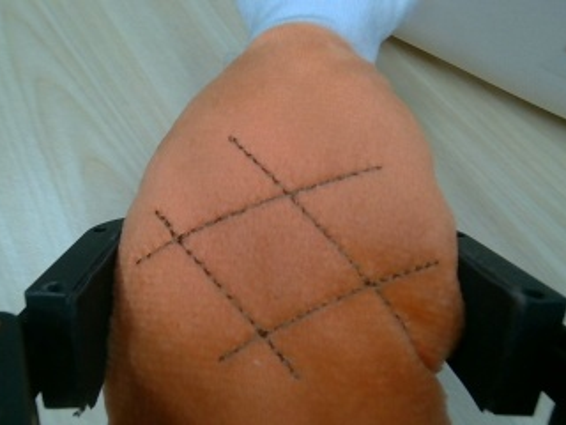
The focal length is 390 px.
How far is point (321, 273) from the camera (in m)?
0.065
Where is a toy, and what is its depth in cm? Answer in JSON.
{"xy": [292, 266], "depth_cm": 6.5}
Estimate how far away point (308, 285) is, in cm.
6.5
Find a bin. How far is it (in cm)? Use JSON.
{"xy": [513, 54], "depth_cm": 12.5}
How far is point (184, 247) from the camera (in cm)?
6.8
